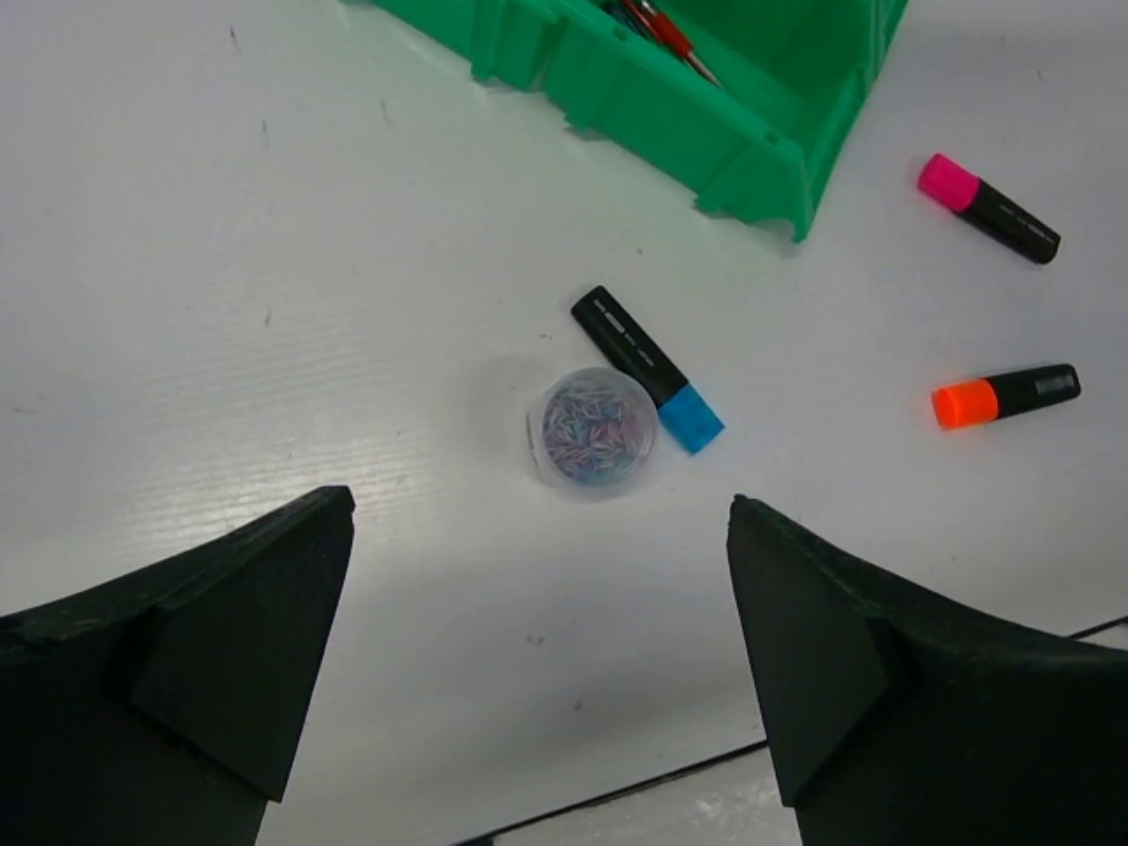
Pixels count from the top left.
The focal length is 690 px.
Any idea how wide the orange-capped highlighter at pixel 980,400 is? Looks like 2.6 centimeters.
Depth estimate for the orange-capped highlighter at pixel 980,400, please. That's 41.4 centimeters.
